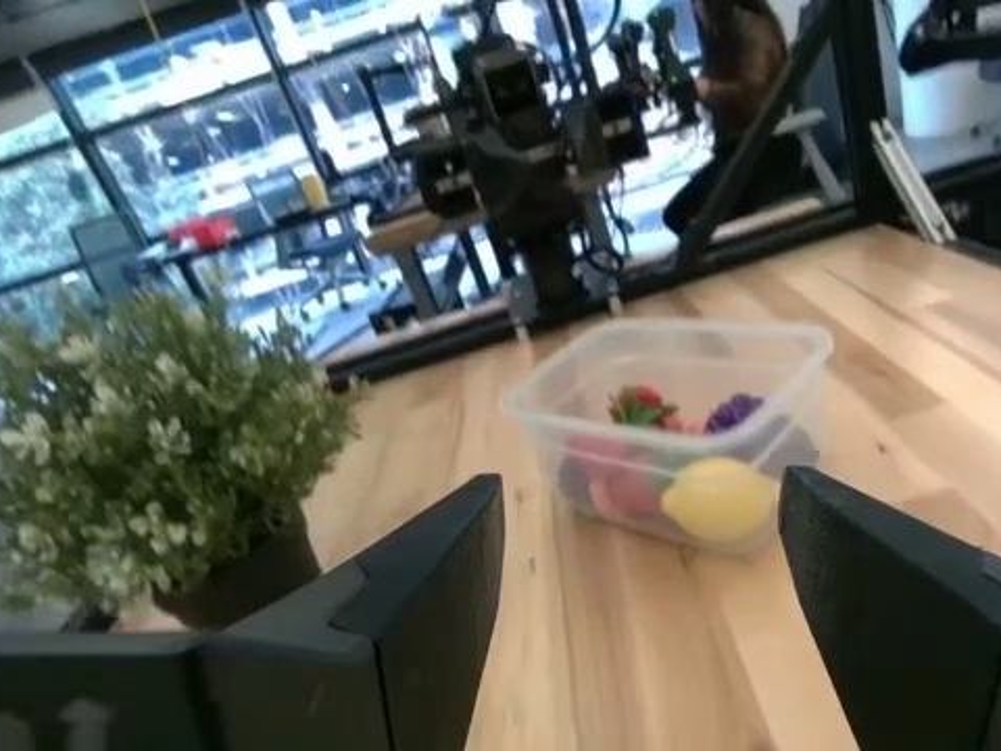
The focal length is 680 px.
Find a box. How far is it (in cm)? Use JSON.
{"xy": [682, 487], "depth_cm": 33.1}
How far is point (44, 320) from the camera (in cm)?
31.1
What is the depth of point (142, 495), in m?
0.282
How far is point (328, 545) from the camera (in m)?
0.478
